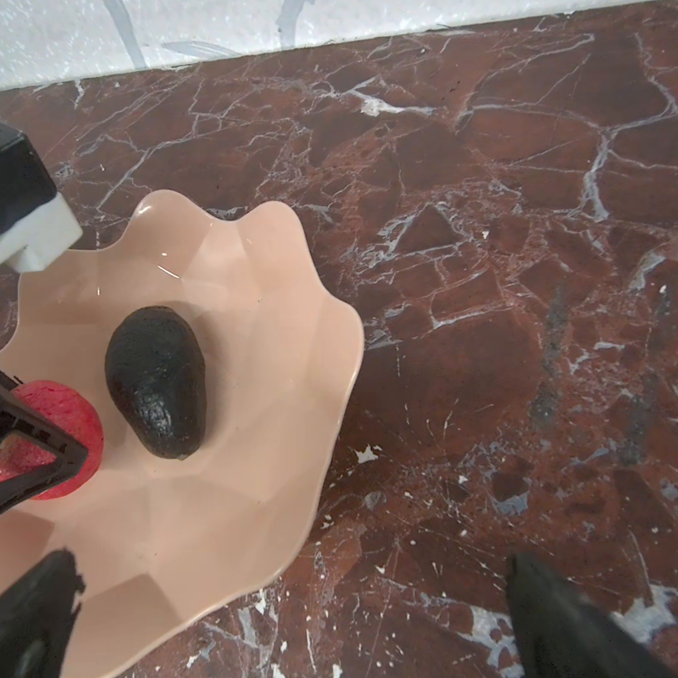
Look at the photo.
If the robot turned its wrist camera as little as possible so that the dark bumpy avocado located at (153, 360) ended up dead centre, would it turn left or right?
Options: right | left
left
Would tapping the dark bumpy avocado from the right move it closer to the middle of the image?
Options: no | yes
no
